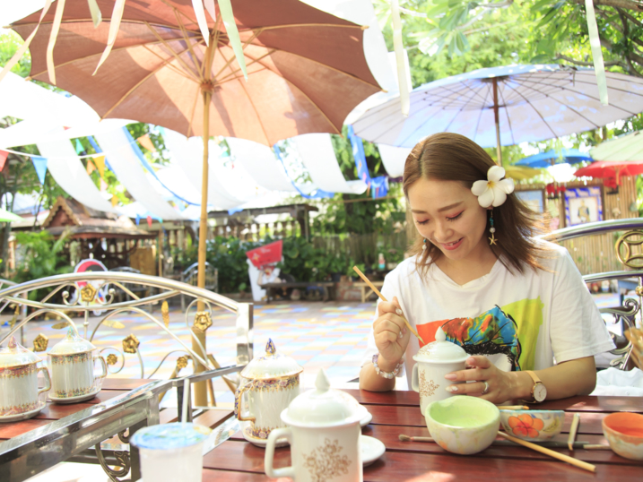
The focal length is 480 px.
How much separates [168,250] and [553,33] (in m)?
12.3

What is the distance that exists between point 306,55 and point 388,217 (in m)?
8.79

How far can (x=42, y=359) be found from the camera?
4.69ft

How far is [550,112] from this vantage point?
3987 mm

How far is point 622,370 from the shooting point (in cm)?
199

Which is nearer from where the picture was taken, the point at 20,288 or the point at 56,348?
the point at 56,348

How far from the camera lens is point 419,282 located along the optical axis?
164 centimetres

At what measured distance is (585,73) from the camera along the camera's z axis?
2967mm

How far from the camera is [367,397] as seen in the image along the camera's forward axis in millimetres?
1334

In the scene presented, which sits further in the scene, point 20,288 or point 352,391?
point 20,288

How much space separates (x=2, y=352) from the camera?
1.40 metres

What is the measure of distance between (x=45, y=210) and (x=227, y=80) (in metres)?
13.8

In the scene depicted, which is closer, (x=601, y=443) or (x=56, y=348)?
(x=601, y=443)

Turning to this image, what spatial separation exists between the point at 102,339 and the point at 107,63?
15.5ft

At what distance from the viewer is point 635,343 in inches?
25.4

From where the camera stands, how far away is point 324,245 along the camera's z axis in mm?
11501

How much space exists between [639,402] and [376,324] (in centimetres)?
66

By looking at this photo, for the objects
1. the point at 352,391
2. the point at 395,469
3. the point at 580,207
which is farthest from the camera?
the point at 580,207

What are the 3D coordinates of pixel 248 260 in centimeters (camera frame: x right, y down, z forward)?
(-160, 42, 1058)

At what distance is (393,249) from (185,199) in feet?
15.0

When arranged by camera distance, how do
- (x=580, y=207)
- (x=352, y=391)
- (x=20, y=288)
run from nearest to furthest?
(x=352, y=391), (x=20, y=288), (x=580, y=207)

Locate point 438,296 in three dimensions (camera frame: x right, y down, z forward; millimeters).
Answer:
(383, 180, 1572)

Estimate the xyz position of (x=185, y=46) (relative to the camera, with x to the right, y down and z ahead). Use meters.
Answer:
(-0.90, -1.28, 3.16)
